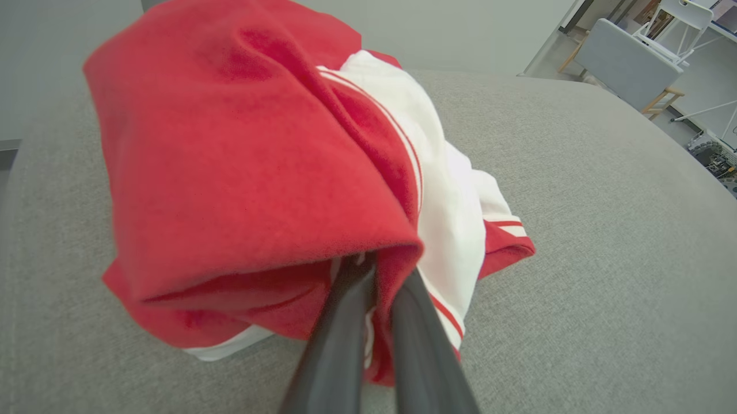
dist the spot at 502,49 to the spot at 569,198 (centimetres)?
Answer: 72.1
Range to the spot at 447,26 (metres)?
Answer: 0.643
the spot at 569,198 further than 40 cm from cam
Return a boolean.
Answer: false
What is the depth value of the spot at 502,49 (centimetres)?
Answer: 77.6
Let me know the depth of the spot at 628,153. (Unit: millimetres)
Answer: 396
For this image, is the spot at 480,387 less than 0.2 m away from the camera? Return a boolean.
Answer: true
